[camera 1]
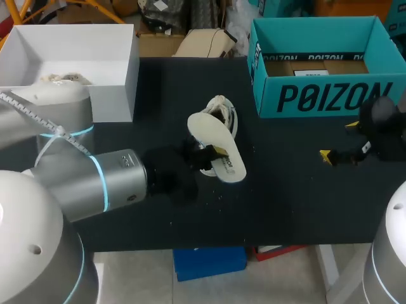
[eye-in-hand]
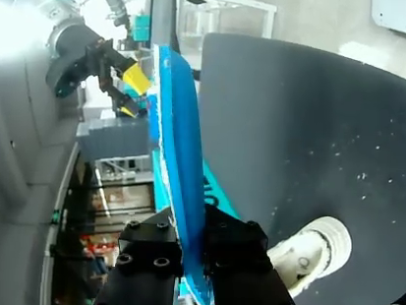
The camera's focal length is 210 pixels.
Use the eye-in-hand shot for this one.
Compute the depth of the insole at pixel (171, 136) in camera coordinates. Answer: About 75 millimetres from the camera.
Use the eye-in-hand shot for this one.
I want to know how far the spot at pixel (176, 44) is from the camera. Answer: 1046 millimetres from the camera.
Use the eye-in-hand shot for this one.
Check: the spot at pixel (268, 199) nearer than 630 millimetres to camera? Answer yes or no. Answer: yes
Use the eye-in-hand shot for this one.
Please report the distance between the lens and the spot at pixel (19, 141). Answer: Roughly 2515 millimetres.
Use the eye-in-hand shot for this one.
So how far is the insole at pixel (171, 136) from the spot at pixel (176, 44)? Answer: I get 1150 millimetres.
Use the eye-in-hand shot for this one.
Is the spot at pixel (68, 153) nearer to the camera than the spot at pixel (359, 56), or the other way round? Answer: The spot at pixel (359, 56) sits closer.
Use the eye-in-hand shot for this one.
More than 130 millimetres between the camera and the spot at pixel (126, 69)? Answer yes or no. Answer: yes
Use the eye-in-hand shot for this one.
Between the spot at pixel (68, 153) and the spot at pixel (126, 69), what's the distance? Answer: Straight line: 4973 millimetres.
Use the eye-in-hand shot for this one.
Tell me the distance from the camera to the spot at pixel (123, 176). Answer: The depth is 4253 millimetres.
